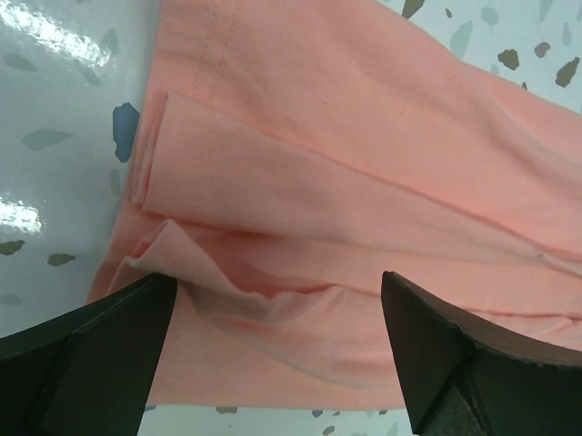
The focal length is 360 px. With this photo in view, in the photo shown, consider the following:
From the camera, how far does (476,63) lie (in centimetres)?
19.8

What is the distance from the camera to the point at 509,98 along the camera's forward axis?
208mm

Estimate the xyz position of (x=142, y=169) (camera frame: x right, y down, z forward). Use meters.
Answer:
(-0.058, -0.019, 0.132)

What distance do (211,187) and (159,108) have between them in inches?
1.40

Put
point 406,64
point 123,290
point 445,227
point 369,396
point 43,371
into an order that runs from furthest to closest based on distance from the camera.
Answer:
1. point 369,396
2. point 445,227
3. point 406,64
4. point 123,290
5. point 43,371

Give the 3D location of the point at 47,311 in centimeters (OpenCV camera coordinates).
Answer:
(-9.8, 3.6, 13.8)

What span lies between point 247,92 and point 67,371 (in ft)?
0.379

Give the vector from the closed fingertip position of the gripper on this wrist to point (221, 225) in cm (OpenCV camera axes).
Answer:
(-2.4, -2.2, 0.3)

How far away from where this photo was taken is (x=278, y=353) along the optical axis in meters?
0.184

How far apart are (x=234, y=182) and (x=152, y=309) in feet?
0.191

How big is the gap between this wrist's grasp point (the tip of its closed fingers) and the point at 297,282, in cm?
3.5

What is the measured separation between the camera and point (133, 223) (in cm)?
14.0

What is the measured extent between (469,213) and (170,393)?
0.191 metres

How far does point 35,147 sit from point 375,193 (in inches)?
5.61

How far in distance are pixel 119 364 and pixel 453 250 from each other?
0.598ft

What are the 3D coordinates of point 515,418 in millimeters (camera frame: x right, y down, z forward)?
(38, 34, 61)

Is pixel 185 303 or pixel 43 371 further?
pixel 185 303

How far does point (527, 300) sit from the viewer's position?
279mm

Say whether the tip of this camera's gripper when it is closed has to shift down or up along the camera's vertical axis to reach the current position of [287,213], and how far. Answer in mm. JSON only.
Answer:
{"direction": "up", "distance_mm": 28}

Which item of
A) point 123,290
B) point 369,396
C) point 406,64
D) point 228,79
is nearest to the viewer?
point 123,290

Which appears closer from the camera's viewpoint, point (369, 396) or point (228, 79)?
point (228, 79)

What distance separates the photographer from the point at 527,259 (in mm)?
253

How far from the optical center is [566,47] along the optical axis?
8.89 inches

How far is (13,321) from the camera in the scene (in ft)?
0.441

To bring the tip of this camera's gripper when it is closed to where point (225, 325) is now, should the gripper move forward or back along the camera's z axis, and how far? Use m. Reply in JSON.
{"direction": "forward", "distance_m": 0.020}

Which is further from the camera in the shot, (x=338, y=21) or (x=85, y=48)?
(x=338, y=21)

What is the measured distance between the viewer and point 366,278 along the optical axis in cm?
20.0
